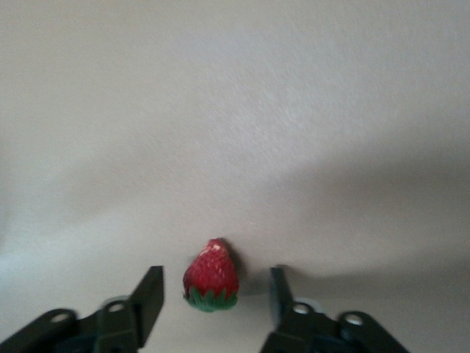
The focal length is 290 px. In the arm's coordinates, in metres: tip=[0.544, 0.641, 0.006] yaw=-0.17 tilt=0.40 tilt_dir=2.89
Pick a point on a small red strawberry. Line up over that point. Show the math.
Small red strawberry: at (209, 279)
Going straight down, the gripper lands at: (218, 281)
Error right in the picture ≈ 0.003 m
Error up in the picture ≈ 0.008 m
Picture right, in the arm's axes = (cos(yaw), sin(yaw)) = (cos(-0.17), sin(-0.17)) = (0.986, -0.169)
Picture up, in the arm's axes = (-sin(yaw), cos(yaw)) = (0.169, 0.986)
Move = error right · picture right + error up · picture up = 0.003 · (0.986, -0.169) + 0.008 · (0.169, 0.986) = (0.004, 0.007) m
New position = tip + move = (0.544, 0.641) + (0.004, 0.007) = (0.548, 0.648) m
Distance to move = √(0.004² + 0.007²) = 0.008 m
Lined up already (within 0.02 m)? 0.008 < 0.02, so yes
